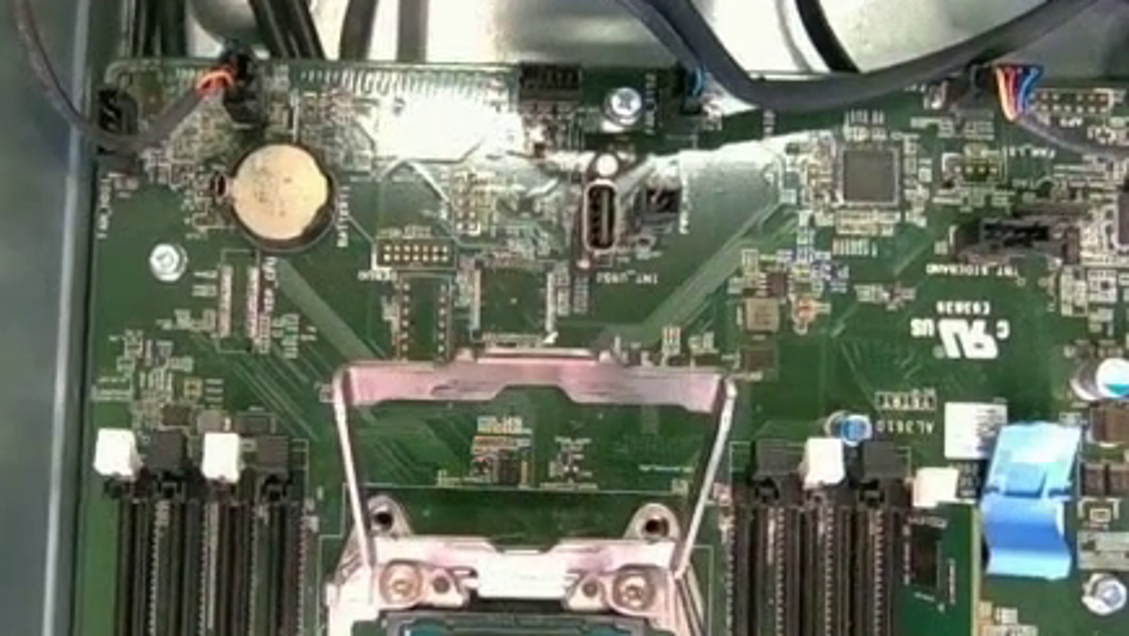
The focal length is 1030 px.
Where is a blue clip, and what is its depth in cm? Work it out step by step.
Pixel: (1031, 468)
Endpoints: (1023, 574), (1035, 424)
Span in the image = √((1035 − 1023)² + (574 − 424)²) = 150 px
True span ≈ 3.0 cm
Depth = focal length × true span / span in the image = 1030 × 3.0 / 150 = 20.6 cm
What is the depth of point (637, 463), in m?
0.212
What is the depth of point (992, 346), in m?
0.213
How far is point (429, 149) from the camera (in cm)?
21.6
